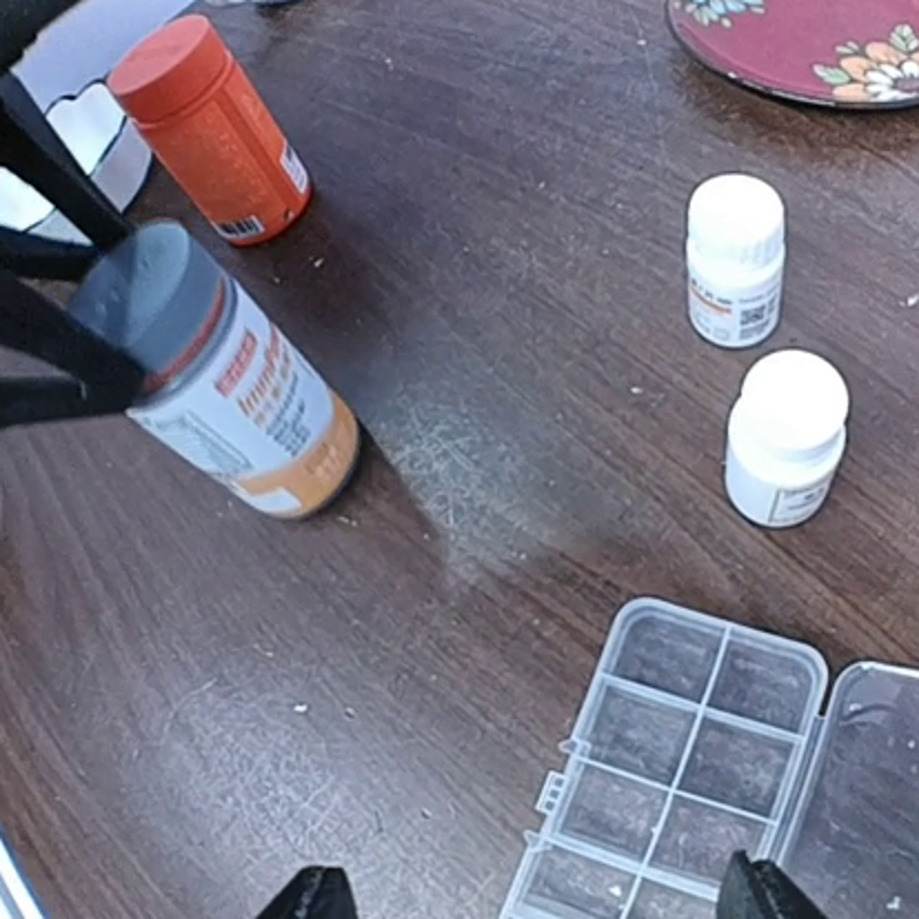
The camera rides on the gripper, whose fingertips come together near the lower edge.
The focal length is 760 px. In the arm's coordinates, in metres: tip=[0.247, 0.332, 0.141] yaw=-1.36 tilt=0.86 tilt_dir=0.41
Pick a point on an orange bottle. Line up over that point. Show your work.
Orange bottle: pixel (214, 125)
Where the gripper would land: (630, 855)
Gap right in the picture ~ -0.142 m
Gap up in the picture ~ 0.267 m
Picture right, in the arm's axes = (cos(yaw), sin(yaw)) = (cos(-1.36), sin(-1.36)) = (0.209, -0.978)
Picture up, in the arm's axes = (-sin(yaw), cos(yaw)) = (0.978, 0.209)
Move = gap right * picture right + gap up * picture up = -0.142 * (0.209, -0.978) + 0.267 * (0.978, 0.209) = (0.231, 0.195) m
New position = tip + move = (0.247, 0.332) + (0.231, 0.195) = (0.478, 0.527) m
Length of the move = sqrt(0.231**2 + 0.195**2) = 0.302 m
Lined up already (within 0.02 m)? 0.302 >= 0.02, so no
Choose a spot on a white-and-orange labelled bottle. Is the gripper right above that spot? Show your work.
White-and-orange labelled bottle: pixel (225, 385)
Where the gripper would land: (630, 855)
Gap right in the picture ~ -0.100 m
Gap up in the picture ~ 0.127 m
Picture right, in the arm's axes = (cos(yaw), sin(yaw)) = (cos(-1.36), sin(-1.36)) = (0.209, -0.978)
Picture up, in the arm's axes = (-sin(yaw), cos(yaw)) = (0.978, 0.209)
Move = gap right * picture right + gap up * picture up = -0.100 * (0.209, -0.978) + 0.127 * (0.978, 0.209) = (0.103, 0.124) m
New position = tip + move = (0.247, 0.332) + (0.103, 0.124) = (0.350, 0.456) m
Length of the move = sqrt(0.103**2 + 0.124**2) = 0.161 m
Lined up (within 0.02 m)? 0.161 >= 0.02, so no
